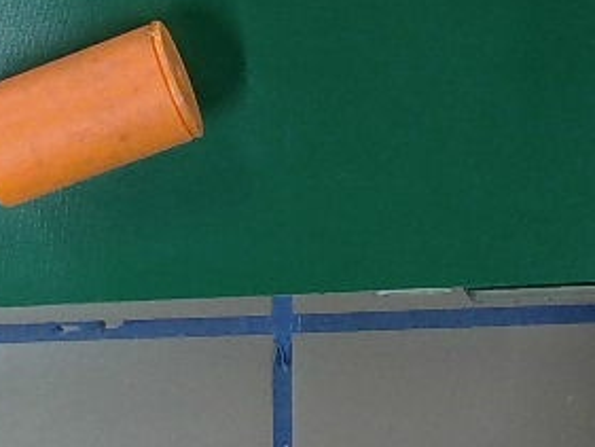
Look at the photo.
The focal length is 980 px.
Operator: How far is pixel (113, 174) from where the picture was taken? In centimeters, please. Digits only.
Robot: 39.3
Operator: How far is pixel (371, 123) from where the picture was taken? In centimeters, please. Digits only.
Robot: 39.4
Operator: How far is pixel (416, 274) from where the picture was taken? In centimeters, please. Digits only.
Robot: 41.3
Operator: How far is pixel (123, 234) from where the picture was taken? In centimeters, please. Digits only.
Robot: 40.0
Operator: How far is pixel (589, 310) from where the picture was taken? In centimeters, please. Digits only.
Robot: 50.4
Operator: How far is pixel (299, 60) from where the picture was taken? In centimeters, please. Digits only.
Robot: 38.4
